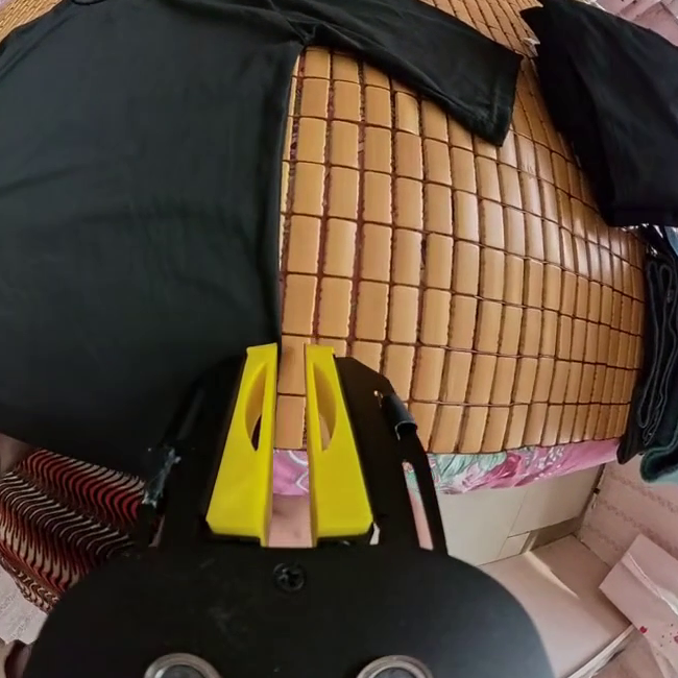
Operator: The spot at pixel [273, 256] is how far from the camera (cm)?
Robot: 19.8 cm.
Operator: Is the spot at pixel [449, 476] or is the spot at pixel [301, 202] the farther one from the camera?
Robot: The spot at pixel [449, 476].
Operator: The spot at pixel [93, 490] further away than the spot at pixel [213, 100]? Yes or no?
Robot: Yes.
